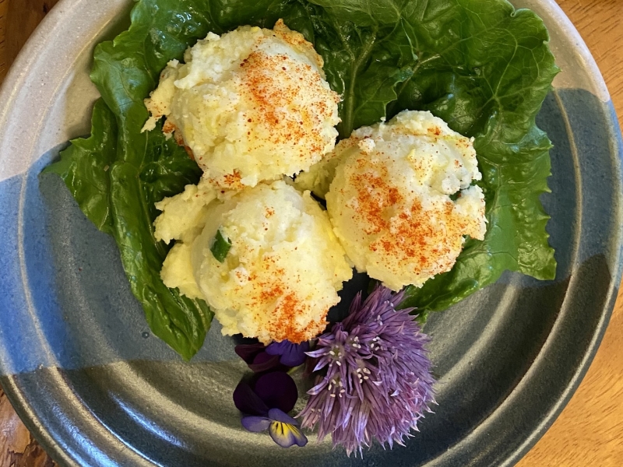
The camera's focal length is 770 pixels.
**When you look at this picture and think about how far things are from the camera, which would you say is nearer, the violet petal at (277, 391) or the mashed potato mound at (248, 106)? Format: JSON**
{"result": "mashed potato mound"}

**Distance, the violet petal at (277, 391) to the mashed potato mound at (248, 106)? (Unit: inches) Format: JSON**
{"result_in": 3.6}

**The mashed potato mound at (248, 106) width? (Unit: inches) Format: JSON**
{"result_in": 2.0}

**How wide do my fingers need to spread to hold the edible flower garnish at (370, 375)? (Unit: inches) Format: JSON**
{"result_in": 1.5}

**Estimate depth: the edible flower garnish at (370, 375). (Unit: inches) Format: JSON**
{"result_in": 9.0}

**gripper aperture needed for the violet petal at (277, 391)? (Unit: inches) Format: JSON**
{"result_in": 0.5}

